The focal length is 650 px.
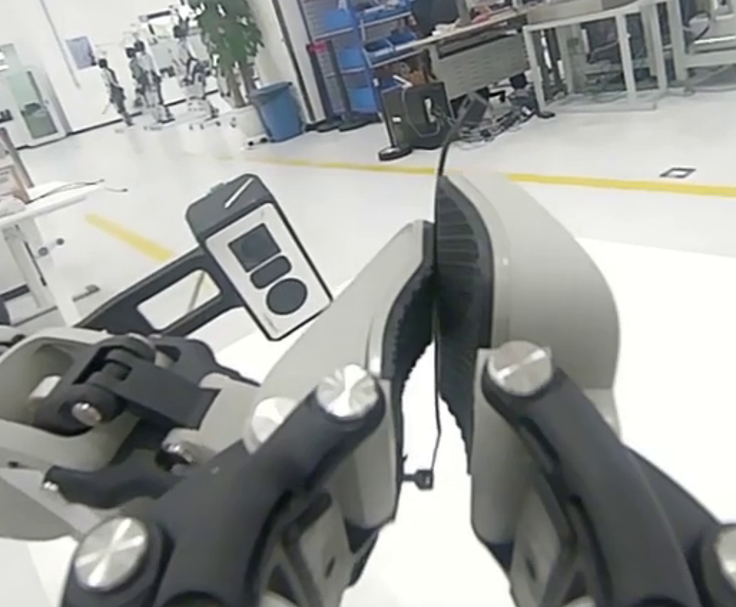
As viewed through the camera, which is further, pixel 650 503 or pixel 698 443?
pixel 698 443

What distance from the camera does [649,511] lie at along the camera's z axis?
72mm

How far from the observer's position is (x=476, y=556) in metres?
0.39

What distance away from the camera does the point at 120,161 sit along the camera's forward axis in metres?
5.87

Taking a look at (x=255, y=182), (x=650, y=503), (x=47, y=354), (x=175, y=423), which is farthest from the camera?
(x=255, y=182)

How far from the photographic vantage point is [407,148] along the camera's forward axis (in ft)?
13.51

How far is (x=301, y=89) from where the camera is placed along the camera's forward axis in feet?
16.07

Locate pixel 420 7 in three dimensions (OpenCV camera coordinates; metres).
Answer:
(0.379, -2.082, 4.199)

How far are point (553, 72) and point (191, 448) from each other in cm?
443.7

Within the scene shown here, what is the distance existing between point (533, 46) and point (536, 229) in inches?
172.04

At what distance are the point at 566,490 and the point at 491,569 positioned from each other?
327mm

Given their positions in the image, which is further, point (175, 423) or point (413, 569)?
point (413, 569)

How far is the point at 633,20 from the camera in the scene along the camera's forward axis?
369.5 cm

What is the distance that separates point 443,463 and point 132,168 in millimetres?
5730

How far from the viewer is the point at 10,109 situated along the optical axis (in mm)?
6593

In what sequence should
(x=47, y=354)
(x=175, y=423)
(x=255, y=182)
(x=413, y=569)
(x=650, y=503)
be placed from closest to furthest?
(x=650, y=503)
(x=175, y=423)
(x=47, y=354)
(x=255, y=182)
(x=413, y=569)

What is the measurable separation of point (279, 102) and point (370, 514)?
538.1cm

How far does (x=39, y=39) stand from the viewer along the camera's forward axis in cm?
663.2

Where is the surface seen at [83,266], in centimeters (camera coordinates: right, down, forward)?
(-156.8, -24.3, 376.1)

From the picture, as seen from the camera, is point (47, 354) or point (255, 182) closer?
point (47, 354)

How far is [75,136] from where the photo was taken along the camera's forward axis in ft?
21.97

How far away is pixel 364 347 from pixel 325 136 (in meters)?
5.25

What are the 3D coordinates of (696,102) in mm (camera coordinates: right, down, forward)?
(1891, -1158, 3344)
